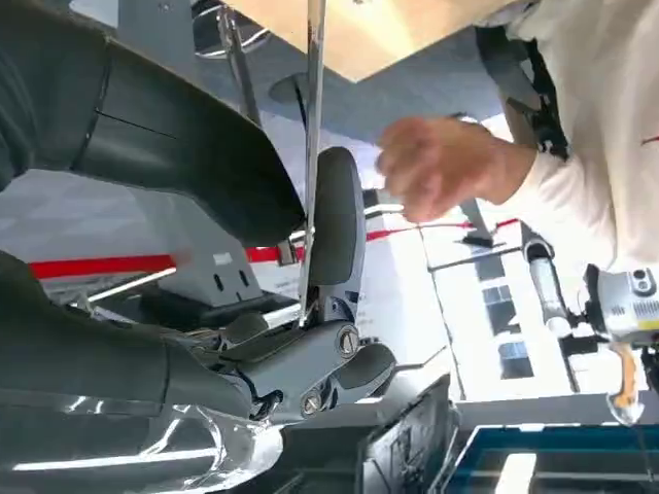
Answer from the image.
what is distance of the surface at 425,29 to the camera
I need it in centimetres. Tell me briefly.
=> It's about 52.6 centimeters away.
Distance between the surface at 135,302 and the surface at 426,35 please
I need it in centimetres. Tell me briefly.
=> I get 102.6 centimeters.
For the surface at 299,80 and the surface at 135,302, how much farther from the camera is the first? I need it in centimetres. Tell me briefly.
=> My estimate is 111.1 centimeters.
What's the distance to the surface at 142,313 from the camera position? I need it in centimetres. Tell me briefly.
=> Around 119.6 centimeters.
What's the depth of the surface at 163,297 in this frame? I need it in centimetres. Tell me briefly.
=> About 121.7 centimeters.
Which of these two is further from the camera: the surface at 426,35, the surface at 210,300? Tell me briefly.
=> The surface at 210,300, I'd say.
